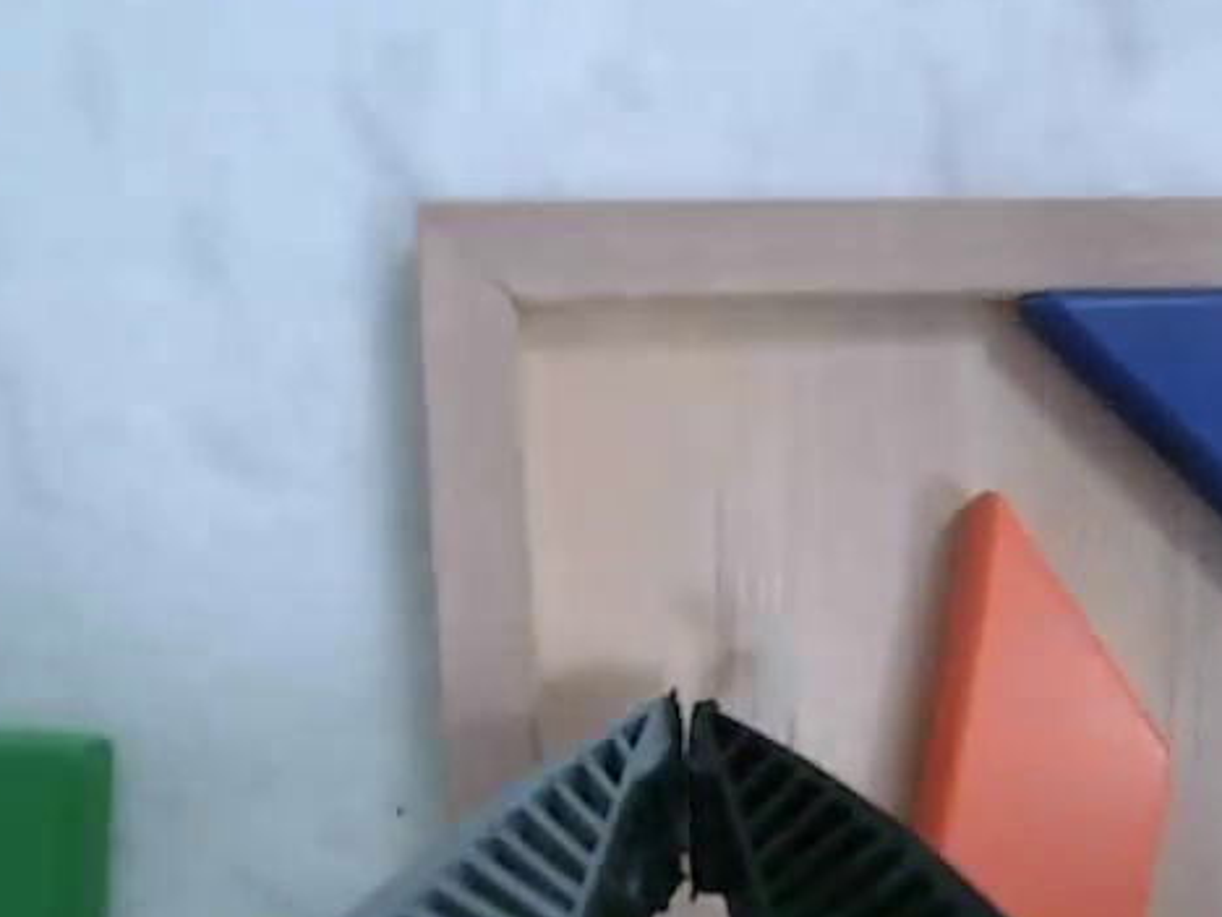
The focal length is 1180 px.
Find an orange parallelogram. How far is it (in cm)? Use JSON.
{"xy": [1045, 779], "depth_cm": 12.7}
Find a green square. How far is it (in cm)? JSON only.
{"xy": [11, 803], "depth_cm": 11.3}
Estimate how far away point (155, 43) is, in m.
0.12
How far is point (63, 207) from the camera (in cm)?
12.2
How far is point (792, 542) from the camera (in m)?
0.13
